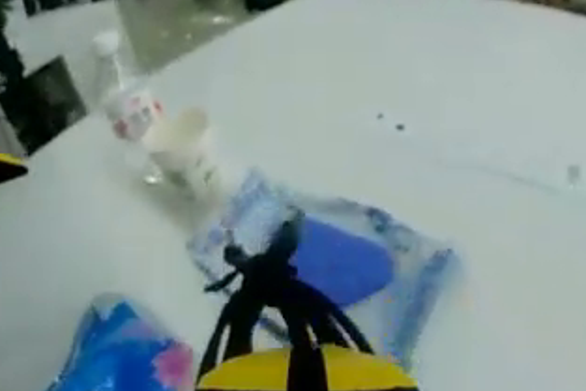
Of right or left, which half of the picture lacks the paper cup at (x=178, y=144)?
right
Pulling the blue plastic packet at (x=120, y=390) to centre it in the picture: is the leading edge its right or left side?
right
Is `depth(the paper cup) - depth(the blue plastic packet at (x=120, y=390))` positive or negative?
positive
